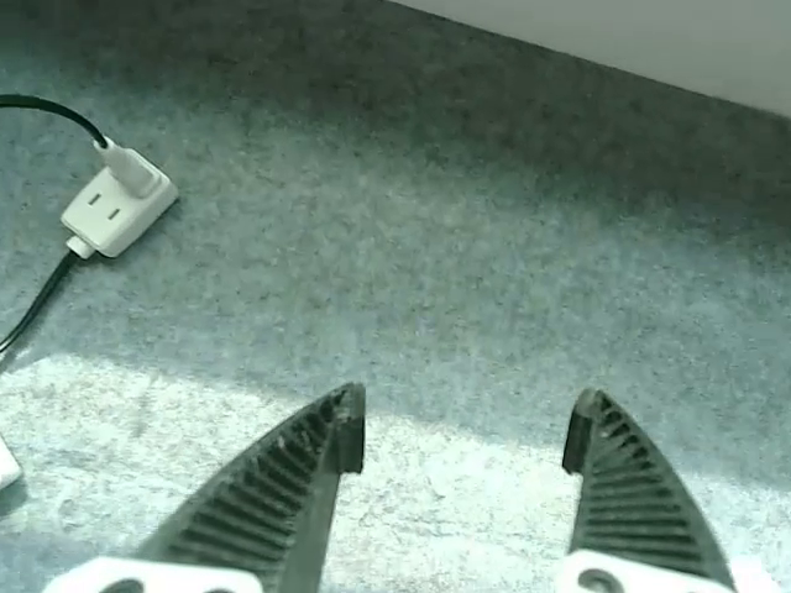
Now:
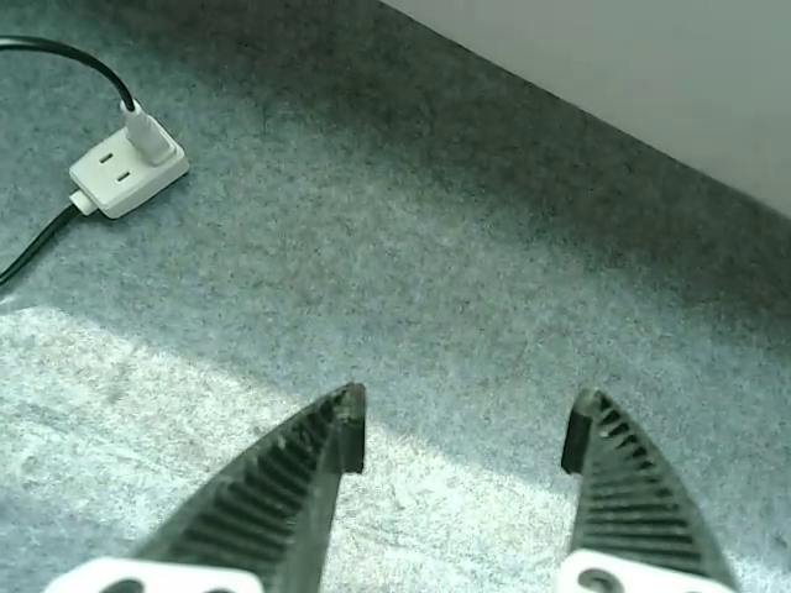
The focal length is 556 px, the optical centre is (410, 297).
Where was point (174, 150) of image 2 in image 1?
[159, 178]
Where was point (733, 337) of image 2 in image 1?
[775, 266]
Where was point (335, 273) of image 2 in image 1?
[340, 272]
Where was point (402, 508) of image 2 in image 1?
[441, 497]
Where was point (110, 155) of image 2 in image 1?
[98, 195]
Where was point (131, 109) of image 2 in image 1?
[105, 147]
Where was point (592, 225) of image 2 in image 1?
[603, 175]
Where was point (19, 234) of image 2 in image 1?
[25, 288]
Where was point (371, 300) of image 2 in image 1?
[380, 293]
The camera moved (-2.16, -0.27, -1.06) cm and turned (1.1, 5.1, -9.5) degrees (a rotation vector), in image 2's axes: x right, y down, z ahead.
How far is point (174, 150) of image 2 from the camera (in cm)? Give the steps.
Same point in image 1: (159, 178)
Lens distortion: small
With the camera's turn undone = (159, 178) rotated by (-1.1, -5.1, 9.5) degrees = (122, 139)
Shift in x = 122 - 174 = -52 px
Pixels from centre = 122 - 410 = -288 px
Depth = (focal length * move right - pixels from centre * move ahead) / shift = (556 * (-2.16) - (-288) * (-1.06)) / (-52) = (-1200.96 - 305.28) / (-52) = -1506.24 / (-52) = 29.0 cm
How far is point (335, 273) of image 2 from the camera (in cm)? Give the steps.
Same point in image 1: (340, 272)
Lens distortion: small
With the camera's turn undone = (340, 272) rotated by (-1.1, -5.1, 9.5) degrees = (294, 267)
Shift in x = 294 - 335 = -41 px
Pixels from centre = 294 - 410 = -116 px
Depth = (focal length * move right - pixels from centre * move ahead) / shift = (556 * (-2.16) - (-116) * (-1.06)) / (-41) = (-1200.96 - 122.96) / (-41) = -1323.92 / (-41) = 32.3 cm
